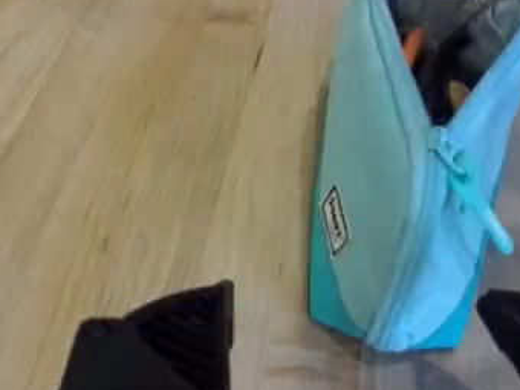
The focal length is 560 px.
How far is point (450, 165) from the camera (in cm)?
22.3
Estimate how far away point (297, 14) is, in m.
0.417
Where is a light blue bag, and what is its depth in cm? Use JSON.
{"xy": [406, 221], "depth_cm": 22.4}
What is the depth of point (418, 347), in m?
0.268
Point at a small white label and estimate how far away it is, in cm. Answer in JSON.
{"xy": [334, 216], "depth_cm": 27.4}
